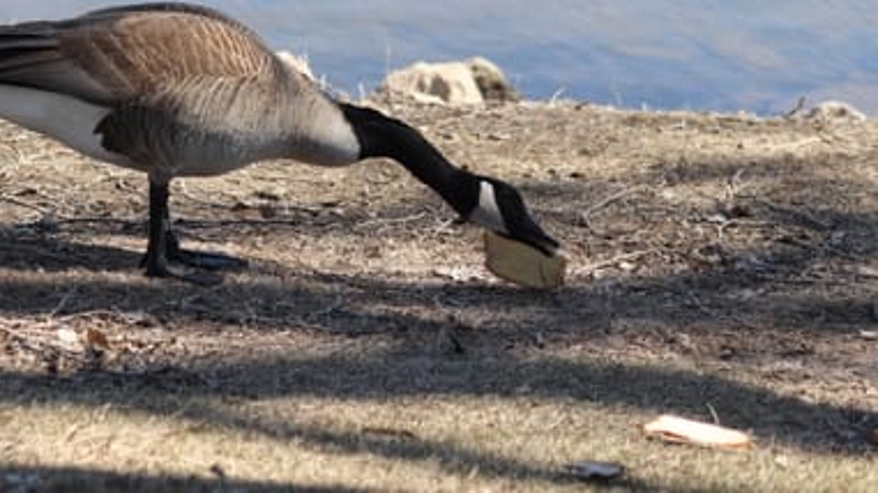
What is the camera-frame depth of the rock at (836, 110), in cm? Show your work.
Edges: (804, 113), (867, 116)
True size parallel to the image plane ~ 29.7 cm
Apparent size = sqrt((867 - 804)**2 + (116 - 113)**2) = 63 px
Focal length ~ 3850 px
Distance = focal length * true size / apparent size = 3850 * 29.7 / 63 = 1815.0 cm
